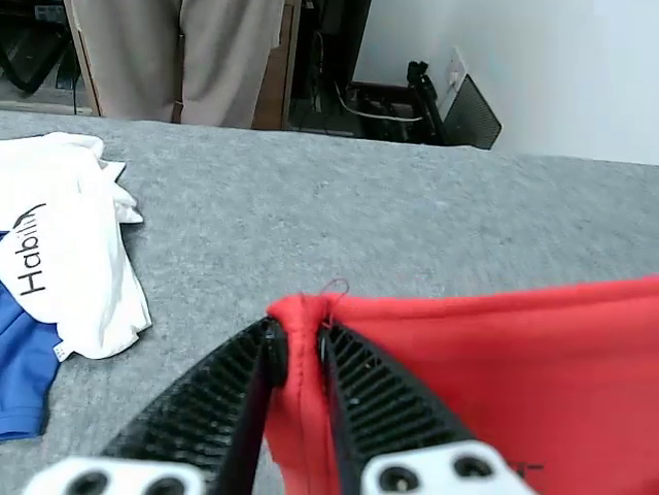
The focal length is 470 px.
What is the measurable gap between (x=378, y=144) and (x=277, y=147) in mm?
125

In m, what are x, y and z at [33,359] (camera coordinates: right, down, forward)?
(-0.222, 0.092, 0.368)

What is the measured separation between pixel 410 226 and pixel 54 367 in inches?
13.82

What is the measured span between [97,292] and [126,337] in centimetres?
4.5

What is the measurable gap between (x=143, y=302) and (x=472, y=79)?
3.477 feet

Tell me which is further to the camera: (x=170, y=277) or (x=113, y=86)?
(x=113, y=86)

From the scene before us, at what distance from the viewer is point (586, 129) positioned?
835 mm

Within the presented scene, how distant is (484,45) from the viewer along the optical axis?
1.14m

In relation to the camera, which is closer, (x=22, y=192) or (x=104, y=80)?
(x=22, y=192)

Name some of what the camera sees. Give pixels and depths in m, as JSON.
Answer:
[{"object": "white shirt", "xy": [57, 248], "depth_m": 0.407}, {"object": "blue shirt", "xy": [21, 372], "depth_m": 0.360}]

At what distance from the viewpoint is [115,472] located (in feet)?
0.24

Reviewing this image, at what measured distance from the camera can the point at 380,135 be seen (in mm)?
1462

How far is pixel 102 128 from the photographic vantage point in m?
0.56

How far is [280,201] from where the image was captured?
1.669 ft

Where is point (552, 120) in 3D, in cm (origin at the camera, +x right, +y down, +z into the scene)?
(45.7, -23.6, 91.5)

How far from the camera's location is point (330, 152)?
56.4 centimetres

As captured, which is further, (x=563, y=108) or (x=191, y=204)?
(x=563, y=108)

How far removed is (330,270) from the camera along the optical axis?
1.494 feet
